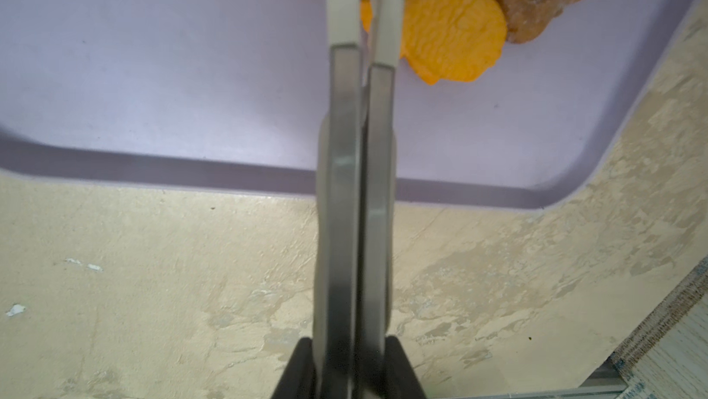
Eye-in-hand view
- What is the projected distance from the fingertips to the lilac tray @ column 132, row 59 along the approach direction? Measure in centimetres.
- 6.4 centimetres
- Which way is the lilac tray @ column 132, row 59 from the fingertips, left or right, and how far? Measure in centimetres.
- 8.8 centimetres left
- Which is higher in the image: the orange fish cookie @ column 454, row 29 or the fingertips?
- the orange fish cookie @ column 454, row 29
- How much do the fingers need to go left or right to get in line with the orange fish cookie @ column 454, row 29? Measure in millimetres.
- 42 millimetres right
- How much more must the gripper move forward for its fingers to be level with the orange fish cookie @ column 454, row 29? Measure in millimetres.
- 70 millimetres
